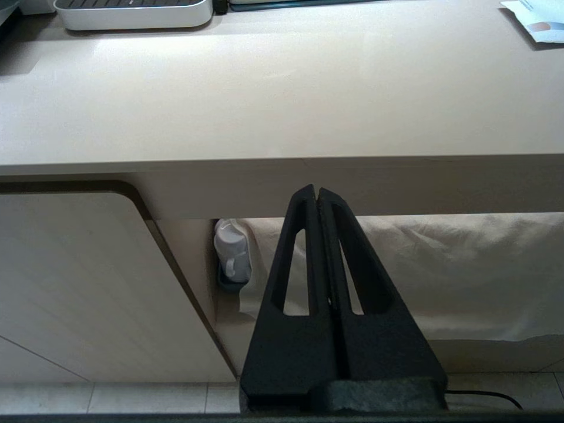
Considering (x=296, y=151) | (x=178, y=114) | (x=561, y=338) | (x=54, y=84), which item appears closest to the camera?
(x=296, y=151)

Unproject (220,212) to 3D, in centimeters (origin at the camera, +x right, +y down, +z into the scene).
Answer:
(-6.7, 0.2, 41.2)

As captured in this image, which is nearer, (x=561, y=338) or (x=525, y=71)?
(x=525, y=71)

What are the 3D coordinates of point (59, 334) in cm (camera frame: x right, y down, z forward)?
(-42.9, 23.7, 72.5)

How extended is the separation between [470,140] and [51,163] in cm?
38.4

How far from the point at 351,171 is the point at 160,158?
17.4cm

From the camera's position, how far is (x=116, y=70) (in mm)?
431

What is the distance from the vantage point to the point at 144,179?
0.368 m

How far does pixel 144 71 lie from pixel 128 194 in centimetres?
14.9

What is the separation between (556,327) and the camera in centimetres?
73.3

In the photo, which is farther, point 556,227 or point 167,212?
point 556,227

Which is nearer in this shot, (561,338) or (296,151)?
(296,151)

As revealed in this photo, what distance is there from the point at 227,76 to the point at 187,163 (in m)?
0.128

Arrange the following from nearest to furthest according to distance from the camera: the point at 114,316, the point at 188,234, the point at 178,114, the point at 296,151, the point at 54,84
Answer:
1. the point at 296,151
2. the point at 178,114
3. the point at 54,84
4. the point at 188,234
5. the point at 114,316

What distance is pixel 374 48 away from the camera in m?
0.440

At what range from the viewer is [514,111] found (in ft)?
1.213

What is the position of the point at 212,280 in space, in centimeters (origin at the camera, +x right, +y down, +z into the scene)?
(-13.1, 13.0, 71.4)

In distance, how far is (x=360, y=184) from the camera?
0.369 meters

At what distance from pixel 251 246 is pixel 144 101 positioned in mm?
350

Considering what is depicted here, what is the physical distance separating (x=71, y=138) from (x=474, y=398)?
3.793 feet

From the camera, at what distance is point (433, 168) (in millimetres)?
351

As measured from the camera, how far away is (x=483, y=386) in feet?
3.442

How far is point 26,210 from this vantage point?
39.5cm
